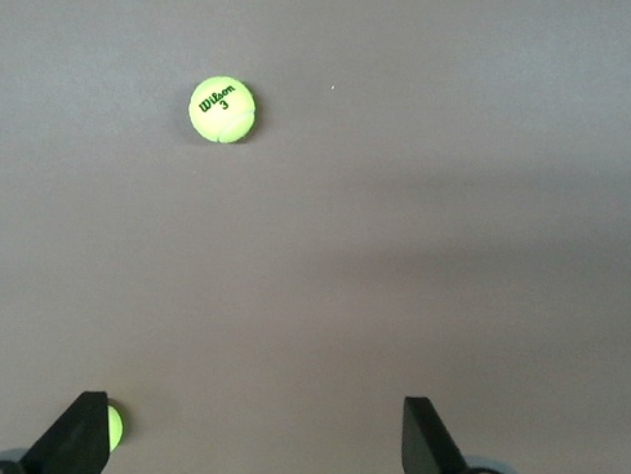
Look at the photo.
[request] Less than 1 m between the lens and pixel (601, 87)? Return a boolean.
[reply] True
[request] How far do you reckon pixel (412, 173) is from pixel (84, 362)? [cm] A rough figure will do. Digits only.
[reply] 46
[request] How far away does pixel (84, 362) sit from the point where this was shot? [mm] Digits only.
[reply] 612
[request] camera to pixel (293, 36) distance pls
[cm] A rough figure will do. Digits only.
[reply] 54
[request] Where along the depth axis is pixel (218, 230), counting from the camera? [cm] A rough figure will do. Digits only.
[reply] 59
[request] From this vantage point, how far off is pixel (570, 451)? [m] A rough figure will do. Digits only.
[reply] 0.67
